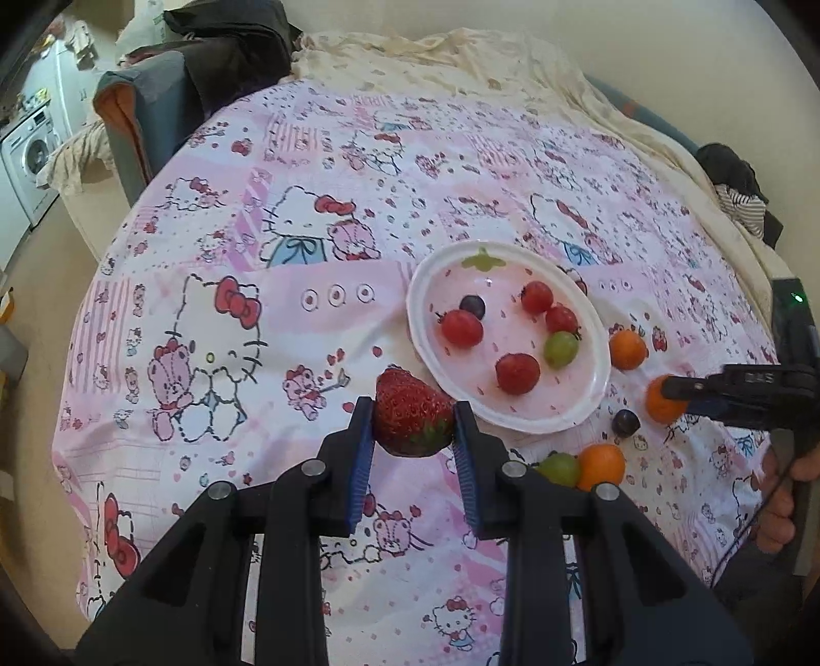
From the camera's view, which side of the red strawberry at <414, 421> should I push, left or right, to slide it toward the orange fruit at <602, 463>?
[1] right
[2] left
[2] left
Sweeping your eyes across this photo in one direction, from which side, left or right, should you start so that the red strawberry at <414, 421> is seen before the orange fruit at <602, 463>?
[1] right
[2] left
[2] left
